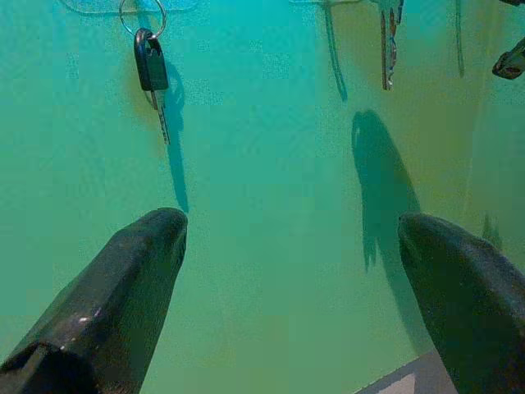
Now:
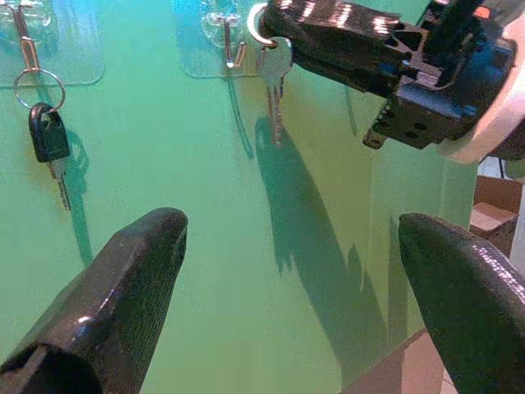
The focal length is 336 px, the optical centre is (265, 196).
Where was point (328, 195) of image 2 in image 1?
[422, 145]
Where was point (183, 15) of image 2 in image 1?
out of view
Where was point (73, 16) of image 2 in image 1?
out of view
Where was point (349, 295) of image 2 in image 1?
hidden
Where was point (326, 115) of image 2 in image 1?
[429, 51]
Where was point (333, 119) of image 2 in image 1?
[436, 56]
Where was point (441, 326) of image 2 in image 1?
on the gripper
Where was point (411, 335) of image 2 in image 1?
hidden
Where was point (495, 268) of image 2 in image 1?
on the gripper
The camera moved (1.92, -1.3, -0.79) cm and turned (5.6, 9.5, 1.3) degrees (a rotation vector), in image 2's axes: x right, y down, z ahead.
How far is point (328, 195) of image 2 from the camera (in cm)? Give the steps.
In image 1: (422, 145)
Lens distortion: small
Corrected for the turn = (422, 145) rotated by (-5.6, -9.5, -1.3) degrees = (357, 178)
Shift in x = 357 - 328 = 29 px
Pixels from centre = 357 - 265 = 92 px
Depth = (focal length * move right - pixels from centre * move ahead) / shift = (336 * 1.92 - 92 * (-0.79)) / 29 = (645.12 - (-72.68)) / 29 = 717.8 / 29 = 24.8 cm
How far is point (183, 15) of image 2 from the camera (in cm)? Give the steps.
In image 1: out of view, so can't triangulate
Depth by eye: about 15.7 cm
